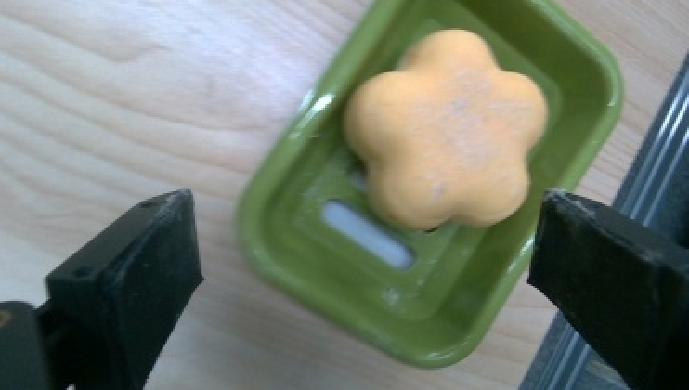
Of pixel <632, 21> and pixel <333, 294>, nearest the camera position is pixel <333, 294>.
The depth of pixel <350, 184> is 15.6 centimeters.
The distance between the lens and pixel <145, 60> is 14.8 centimeters.
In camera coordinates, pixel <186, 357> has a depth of 15.3 centimeters.
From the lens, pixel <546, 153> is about 15.7 centimeters away.
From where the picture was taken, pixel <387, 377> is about 16.8 centimeters away.
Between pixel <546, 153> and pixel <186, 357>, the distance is 16.0 centimeters.
